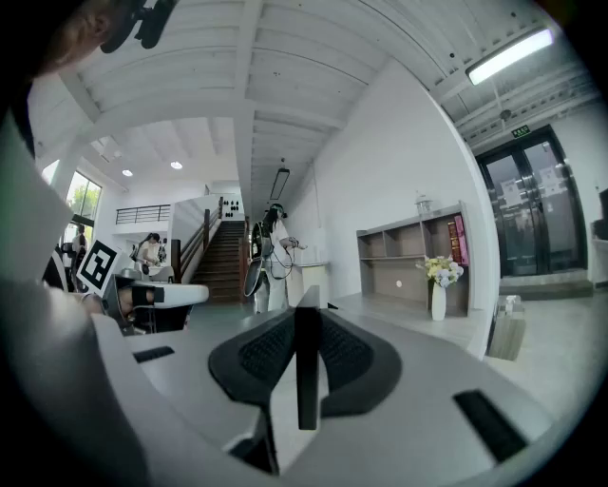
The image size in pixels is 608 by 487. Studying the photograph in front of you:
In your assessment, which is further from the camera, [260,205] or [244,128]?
[260,205]

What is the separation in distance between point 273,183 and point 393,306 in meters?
3.27

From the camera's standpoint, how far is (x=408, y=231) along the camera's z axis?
3.069 feet

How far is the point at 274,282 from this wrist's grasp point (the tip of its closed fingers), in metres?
1.61

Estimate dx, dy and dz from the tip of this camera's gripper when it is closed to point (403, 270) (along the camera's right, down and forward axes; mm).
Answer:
(742, 173, 867)

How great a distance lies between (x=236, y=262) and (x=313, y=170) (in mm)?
3196

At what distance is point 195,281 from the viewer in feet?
9.70

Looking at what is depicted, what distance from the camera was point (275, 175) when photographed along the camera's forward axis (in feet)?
9.54

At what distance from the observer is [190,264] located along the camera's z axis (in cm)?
299.9

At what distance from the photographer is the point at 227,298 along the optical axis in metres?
2.76

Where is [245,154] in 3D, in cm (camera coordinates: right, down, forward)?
(-100.0, -140.2, 201.7)

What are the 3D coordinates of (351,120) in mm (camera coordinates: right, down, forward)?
(528, -1463, 1398)

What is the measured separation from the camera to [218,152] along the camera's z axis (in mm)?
3161

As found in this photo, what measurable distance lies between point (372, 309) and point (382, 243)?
22.76 inches

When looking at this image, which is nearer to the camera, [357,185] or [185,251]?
[357,185]

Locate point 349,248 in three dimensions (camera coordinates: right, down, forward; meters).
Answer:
(0.488, 0.088, 1.640)

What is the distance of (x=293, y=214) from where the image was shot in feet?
12.68

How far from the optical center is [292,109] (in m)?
1.27

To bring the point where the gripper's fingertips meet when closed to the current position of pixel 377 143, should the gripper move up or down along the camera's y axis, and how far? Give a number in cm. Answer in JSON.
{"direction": "up", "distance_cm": 96.5}

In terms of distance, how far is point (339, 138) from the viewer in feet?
5.47

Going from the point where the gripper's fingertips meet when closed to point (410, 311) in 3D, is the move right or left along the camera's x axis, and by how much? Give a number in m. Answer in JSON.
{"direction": "right", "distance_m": 0.639}

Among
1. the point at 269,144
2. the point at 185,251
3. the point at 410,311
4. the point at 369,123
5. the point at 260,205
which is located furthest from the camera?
the point at 260,205

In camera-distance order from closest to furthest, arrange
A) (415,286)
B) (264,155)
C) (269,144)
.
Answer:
(415,286) < (269,144) < (264,155)

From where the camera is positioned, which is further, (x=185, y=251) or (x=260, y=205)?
(x=260, y=205)

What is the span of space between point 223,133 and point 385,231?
3.86 m

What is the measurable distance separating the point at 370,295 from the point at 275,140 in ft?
7.99

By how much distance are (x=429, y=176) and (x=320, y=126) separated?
1693 mm
